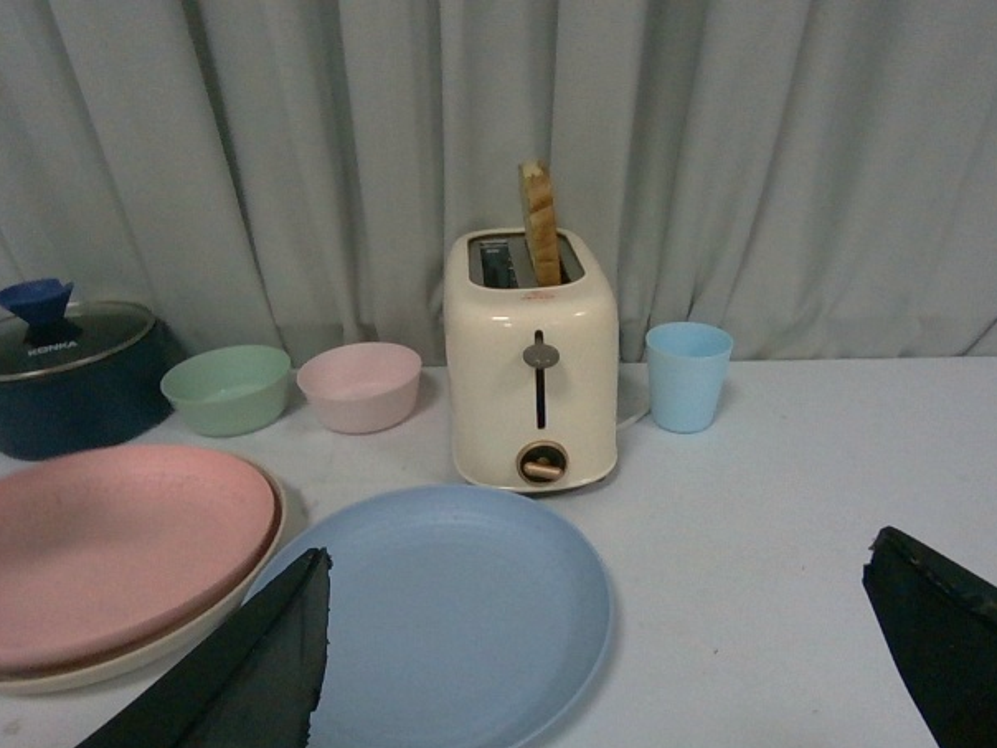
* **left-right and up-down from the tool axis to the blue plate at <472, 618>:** left: 4 centimetres, down: 26 centimetres
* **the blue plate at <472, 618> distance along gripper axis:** 22 centimetres
